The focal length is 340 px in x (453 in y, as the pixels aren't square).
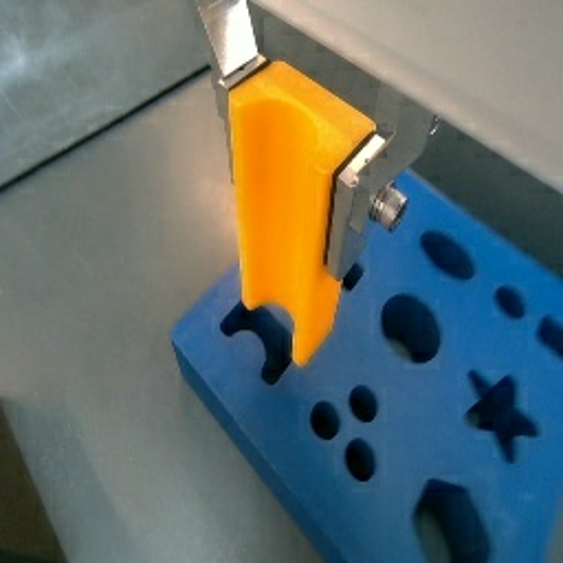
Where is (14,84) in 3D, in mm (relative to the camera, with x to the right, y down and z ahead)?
(-279, -158, 364)

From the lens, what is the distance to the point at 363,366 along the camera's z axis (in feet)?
0.756

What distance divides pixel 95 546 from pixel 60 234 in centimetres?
22.4

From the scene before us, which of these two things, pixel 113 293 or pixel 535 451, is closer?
pixel 535 451

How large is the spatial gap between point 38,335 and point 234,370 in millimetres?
184

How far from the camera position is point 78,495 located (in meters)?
0.235

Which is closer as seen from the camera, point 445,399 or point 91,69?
point 445,399

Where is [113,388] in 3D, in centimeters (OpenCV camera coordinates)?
(-12.8, 6.3, 26.9)

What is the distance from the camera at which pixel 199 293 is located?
1.024ft

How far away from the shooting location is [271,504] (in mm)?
236

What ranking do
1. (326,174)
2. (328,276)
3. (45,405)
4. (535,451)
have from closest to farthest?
(326,174), (328,276), (535,451), (45,405)

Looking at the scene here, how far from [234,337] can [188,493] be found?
3.47 inches

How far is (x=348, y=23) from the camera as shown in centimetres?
7.9

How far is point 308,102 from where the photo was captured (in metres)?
0.120

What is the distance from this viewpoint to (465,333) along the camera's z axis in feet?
0.802

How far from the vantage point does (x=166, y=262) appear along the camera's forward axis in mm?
326

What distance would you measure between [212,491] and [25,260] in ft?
0.803

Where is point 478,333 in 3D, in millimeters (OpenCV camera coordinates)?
(146, 28, 245)

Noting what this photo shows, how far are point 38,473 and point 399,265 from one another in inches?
11.38

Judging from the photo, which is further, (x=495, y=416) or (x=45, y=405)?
(x=45, y=405)

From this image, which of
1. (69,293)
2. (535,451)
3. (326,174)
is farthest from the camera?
(69,293)

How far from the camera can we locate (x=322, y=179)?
0.107 meters

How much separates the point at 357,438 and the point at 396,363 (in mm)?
50
